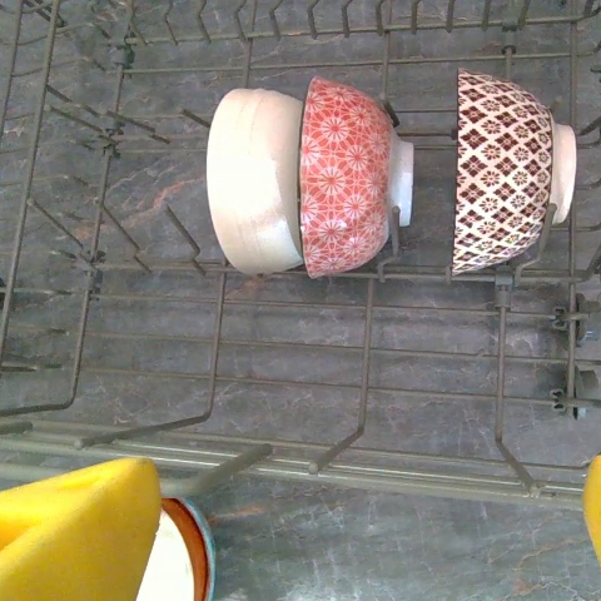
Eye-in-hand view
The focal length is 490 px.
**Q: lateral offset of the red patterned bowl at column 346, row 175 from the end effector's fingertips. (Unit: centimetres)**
left by 1.2 cm

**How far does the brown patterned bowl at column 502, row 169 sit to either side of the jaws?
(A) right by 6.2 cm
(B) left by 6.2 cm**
(A)

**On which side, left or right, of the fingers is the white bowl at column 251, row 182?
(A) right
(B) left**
(B)

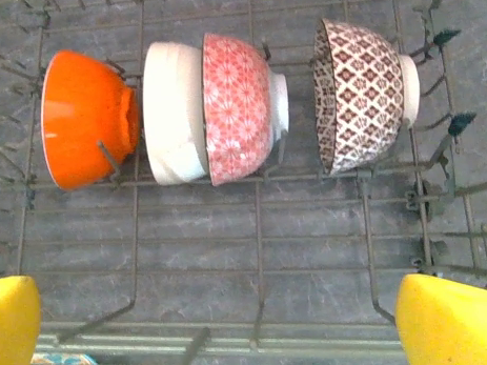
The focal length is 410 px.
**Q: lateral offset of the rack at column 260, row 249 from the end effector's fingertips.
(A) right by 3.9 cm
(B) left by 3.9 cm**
(A)

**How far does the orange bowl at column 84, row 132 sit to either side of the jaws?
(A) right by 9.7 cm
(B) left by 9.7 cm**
(B)

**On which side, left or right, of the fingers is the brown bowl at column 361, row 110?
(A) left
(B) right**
(B)

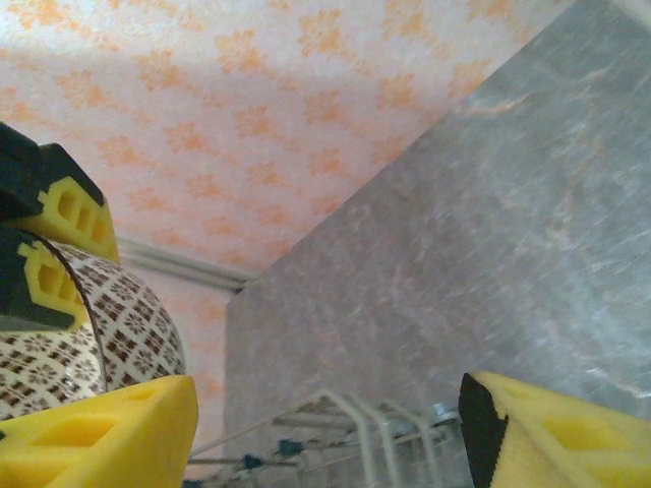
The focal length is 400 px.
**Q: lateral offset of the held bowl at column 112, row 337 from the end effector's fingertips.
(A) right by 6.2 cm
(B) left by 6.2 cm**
(B)

